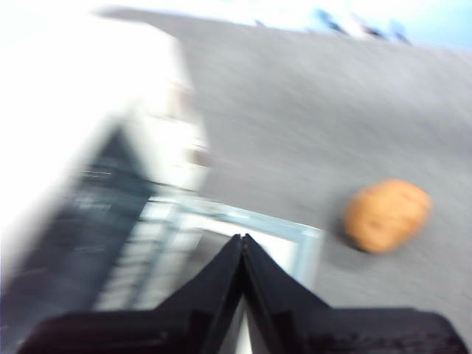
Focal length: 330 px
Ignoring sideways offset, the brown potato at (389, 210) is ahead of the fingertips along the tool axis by 21 centimetres.
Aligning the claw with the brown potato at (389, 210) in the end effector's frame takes 15 centimetres right and 8 centimetres down.
